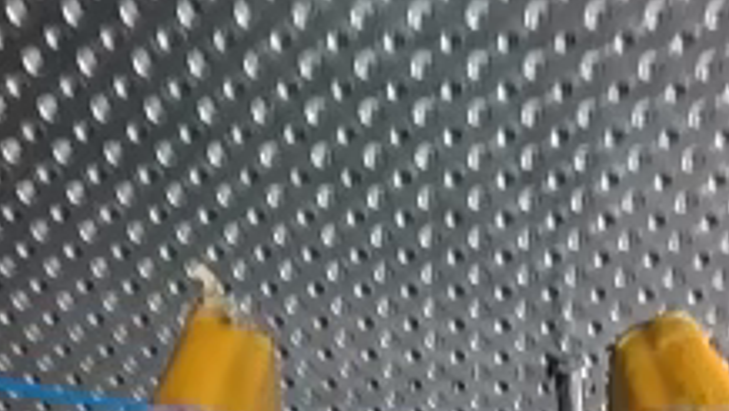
The z-distance from the camera to the point at (x=476, y=195) is 39.3 cm.
The range from the camera to the point at (x=55, y=392) is 48.1 cm.
Seen from the camera, the point at (x=640, y=61) lies at a depth of 34.5 cm.
The point at (x=112, y=315) is at a depth of 45.5 cm.
The point at (x=322, y=158) is at a depth of 38.6 cm.
The point at (x=723, y=322) appears at a camera distance of 42.0 cm.
